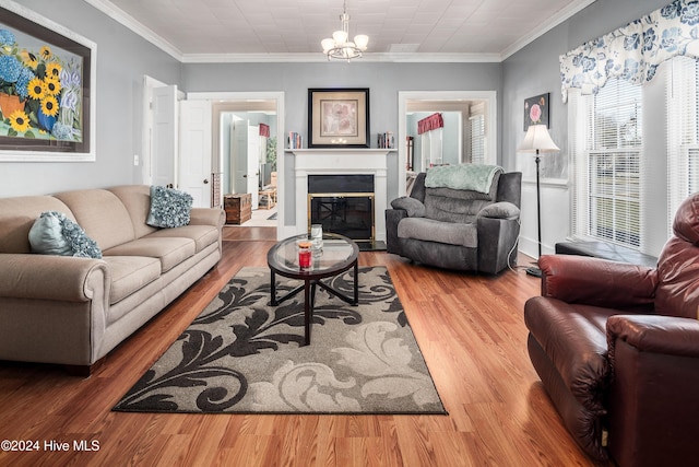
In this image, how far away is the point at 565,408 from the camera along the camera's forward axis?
5.42ft

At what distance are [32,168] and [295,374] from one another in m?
2.63

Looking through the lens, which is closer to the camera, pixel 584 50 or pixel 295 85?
pixel 584 50

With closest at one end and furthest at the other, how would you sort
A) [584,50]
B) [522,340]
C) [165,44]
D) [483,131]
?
[522,340] → [584,50] → [165,44] → [483,131]

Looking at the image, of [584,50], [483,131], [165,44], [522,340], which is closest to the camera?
[522,340]

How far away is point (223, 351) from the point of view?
247 cm

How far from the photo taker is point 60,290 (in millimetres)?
2031

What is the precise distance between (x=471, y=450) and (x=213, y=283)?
2.99 m

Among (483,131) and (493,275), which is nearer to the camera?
(493,275)

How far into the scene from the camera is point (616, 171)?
12.3ft

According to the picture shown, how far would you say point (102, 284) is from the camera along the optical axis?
218 centimetres

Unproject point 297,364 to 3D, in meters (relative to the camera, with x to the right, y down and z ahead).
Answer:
(-0.28, 0.71, 2.29)

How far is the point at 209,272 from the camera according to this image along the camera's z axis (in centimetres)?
443

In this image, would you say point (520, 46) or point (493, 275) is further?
point (520, 46)

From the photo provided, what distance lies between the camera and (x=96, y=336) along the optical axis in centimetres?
215

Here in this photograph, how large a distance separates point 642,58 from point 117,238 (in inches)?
172

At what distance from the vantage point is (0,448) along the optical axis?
5.23ft

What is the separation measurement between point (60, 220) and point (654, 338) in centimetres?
285

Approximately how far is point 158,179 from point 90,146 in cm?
127

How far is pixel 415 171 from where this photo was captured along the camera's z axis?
11406 mm

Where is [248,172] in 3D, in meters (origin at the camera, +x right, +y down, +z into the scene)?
(-2.52, -1.53, 10.59)

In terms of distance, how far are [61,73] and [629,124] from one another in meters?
4.63

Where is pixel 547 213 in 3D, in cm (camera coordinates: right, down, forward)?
(228, -23, 489)
